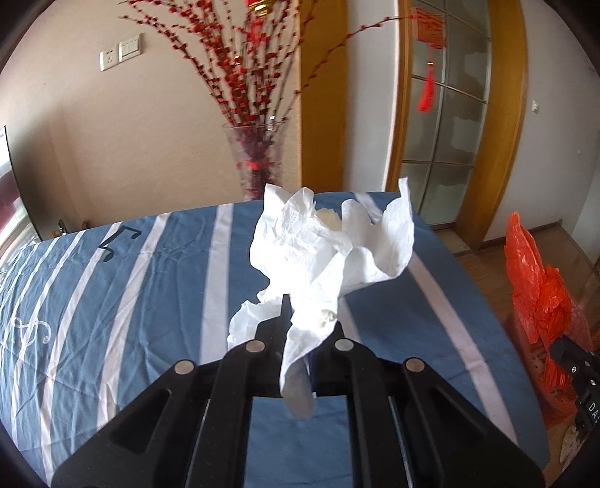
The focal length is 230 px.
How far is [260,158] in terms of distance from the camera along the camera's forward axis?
0.444 metres

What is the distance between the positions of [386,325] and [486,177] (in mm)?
1629

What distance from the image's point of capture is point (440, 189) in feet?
4.459

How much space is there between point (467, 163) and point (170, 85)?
70.01 inches

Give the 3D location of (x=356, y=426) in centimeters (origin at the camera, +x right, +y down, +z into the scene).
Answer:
(1.5, 4.6, 4.4)

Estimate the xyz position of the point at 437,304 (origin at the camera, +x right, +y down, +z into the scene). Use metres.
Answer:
(0.174, 0.073, 0.243)

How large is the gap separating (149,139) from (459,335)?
37.42 inches

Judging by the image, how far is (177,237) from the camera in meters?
0.352

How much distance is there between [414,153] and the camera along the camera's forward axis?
1.162 m

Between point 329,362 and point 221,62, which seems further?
point 221,62

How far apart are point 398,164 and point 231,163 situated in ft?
2.142

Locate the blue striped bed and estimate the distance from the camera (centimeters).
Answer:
(149, 282), 27.5 centimeters

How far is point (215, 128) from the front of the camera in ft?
2.180

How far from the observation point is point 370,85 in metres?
0.639

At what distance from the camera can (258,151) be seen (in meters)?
0.430

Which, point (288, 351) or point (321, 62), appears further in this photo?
point (321, 62)

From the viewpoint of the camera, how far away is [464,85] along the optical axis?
87.1 cm

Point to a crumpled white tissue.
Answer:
(330, 243)

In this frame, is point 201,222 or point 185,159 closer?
point 201,222
